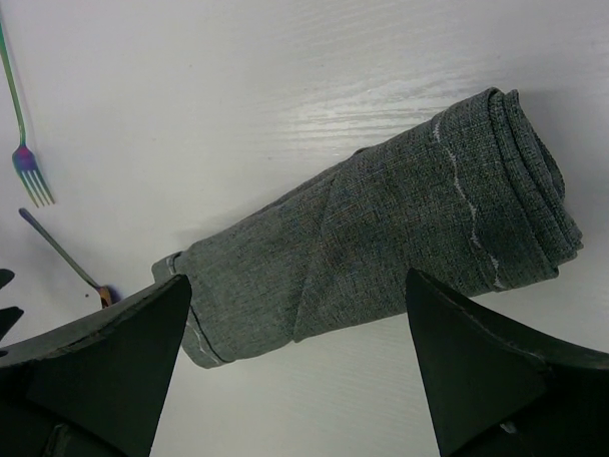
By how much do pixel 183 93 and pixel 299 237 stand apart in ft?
0.46

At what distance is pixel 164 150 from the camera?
301mm

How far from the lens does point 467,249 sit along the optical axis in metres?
0.16

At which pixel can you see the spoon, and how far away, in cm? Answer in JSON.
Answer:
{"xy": [66, 256], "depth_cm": 44.3}

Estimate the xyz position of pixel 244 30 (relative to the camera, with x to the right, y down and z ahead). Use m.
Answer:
(-0.035, -0.117, 0.233)

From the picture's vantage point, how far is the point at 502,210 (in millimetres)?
148

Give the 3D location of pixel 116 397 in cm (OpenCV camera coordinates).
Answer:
(-4.5, 4.0, 9.5)

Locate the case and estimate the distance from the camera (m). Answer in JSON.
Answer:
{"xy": [390, 236], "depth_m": 0.185}

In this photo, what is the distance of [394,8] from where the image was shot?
184 mm

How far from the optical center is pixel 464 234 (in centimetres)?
16.2

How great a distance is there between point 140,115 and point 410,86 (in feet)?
0.70

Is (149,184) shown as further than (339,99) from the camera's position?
Yes

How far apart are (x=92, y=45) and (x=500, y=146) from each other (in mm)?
321

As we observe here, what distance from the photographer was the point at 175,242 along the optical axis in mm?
323

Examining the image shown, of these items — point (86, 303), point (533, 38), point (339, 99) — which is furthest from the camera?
point (86, 303)

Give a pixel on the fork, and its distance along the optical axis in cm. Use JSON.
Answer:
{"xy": [27, 172], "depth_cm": 40.3}

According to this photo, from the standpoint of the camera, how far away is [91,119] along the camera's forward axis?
34.5 cm

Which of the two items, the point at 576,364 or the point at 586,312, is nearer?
the point at 576,364

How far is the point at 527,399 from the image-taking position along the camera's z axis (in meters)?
0.07

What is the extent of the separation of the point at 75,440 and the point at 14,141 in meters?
0.48
